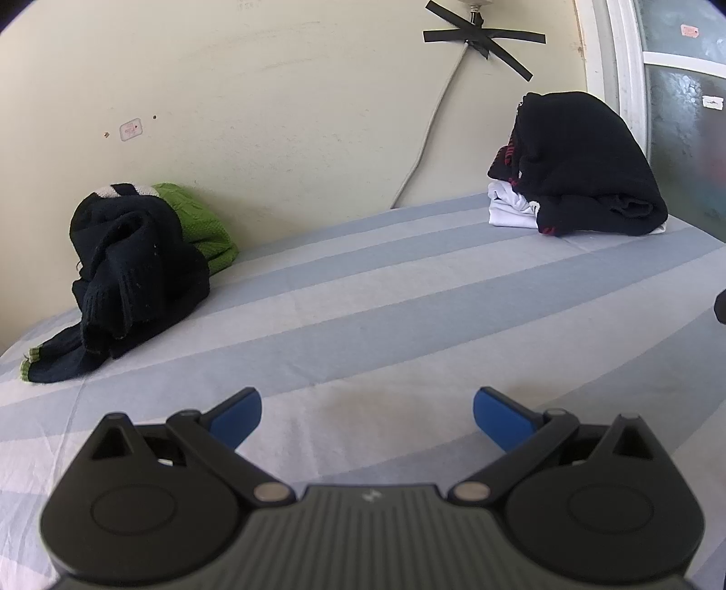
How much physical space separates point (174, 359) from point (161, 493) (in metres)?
0.213

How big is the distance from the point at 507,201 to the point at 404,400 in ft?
0.847

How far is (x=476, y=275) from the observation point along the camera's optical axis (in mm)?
248

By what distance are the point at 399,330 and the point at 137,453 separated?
0.549 ft

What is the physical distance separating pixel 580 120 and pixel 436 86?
206mm

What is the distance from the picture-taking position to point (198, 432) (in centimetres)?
8.0

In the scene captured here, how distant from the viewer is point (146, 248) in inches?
10.28

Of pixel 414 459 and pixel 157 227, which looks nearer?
pixel 414 459

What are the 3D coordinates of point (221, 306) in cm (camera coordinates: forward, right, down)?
(29.1, -13.6, -0.8)

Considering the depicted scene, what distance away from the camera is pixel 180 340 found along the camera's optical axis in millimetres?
255

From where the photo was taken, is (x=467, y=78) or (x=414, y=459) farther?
(x=467, y=78)

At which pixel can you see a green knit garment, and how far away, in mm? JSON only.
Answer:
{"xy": [199, 227], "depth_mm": 365}

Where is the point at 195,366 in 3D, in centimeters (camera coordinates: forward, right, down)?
(22.2, -12.7, 3.7)

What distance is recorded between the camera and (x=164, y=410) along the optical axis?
19.1 centimetres

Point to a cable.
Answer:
(430,122)

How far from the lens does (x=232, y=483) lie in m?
0.061

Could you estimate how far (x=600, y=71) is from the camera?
343 millimetres

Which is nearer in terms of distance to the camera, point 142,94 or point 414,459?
point 414,459

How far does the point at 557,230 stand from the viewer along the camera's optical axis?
0.909 feet

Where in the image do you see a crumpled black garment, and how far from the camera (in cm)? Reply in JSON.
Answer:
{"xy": [131, 267], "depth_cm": 24.9}
